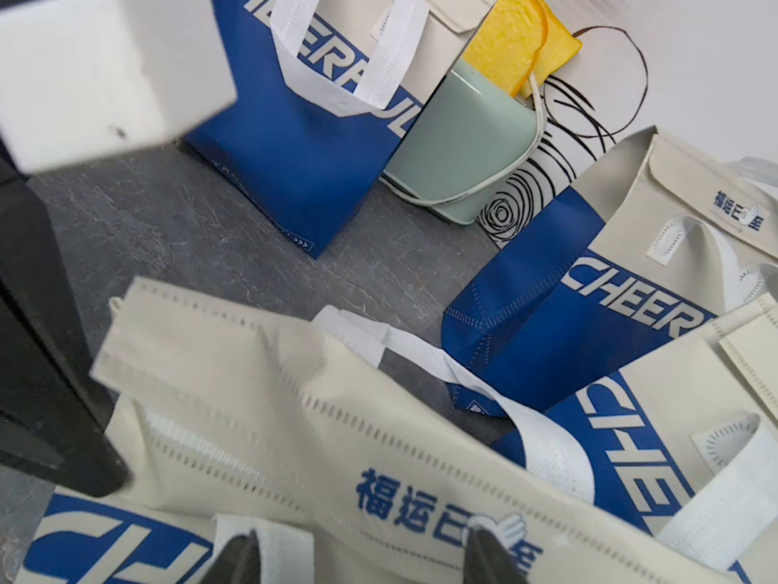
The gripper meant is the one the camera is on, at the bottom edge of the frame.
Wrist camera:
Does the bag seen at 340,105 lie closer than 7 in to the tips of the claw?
No.
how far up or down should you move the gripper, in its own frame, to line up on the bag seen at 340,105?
Up by 1.6 in.
